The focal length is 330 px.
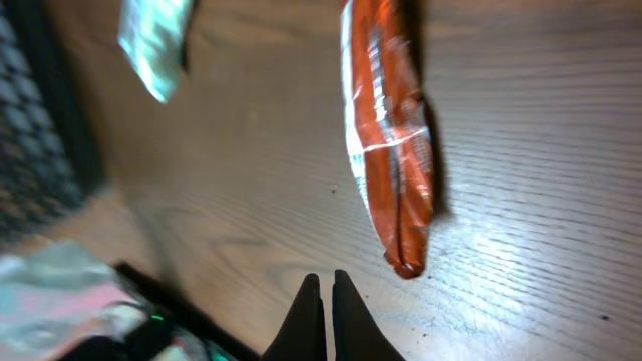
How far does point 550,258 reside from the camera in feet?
0.560

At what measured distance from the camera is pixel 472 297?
207 millimetres

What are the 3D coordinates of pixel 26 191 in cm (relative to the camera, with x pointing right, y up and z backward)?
(-38.3, -1.6, -42.4)

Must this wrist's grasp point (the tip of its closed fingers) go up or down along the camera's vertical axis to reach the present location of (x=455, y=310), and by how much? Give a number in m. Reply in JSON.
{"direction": "down", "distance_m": 0.054}

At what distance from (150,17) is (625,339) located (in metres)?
0.347

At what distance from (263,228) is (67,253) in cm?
93.8

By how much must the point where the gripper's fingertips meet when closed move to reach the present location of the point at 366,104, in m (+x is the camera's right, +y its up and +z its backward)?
(0.026, 0.075, -0.082)

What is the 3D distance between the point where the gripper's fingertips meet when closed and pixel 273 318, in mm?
304

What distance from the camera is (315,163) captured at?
24.2 cm

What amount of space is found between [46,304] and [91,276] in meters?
0.121

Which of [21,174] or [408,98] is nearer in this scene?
[408,98]

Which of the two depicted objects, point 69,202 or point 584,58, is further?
point 69,202

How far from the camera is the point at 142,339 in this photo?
497mm

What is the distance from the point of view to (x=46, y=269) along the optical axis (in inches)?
35.75

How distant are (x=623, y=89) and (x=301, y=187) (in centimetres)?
19.3

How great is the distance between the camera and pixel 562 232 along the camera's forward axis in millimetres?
163

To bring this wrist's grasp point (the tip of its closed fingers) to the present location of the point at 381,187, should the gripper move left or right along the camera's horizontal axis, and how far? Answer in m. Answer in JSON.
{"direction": "right", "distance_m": 0.036}

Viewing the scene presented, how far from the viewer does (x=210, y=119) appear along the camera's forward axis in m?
0.296

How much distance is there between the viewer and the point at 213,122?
0.296m

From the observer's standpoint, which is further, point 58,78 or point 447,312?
point 58,78

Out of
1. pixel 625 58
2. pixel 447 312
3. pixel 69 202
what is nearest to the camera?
pixel 625 58

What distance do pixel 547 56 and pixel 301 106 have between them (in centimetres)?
14.3

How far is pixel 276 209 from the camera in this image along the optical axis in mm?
289

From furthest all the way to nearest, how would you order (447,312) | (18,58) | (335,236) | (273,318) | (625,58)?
(18,58) > (273,318) > (335,236) > (447,312) > (625,58)

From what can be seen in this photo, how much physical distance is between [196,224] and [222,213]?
6.4cm

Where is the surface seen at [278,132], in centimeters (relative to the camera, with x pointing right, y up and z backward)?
(-3.1, 3.6, -25.3)

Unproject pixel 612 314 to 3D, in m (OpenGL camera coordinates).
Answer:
(0.149, -0.069, -0.164)
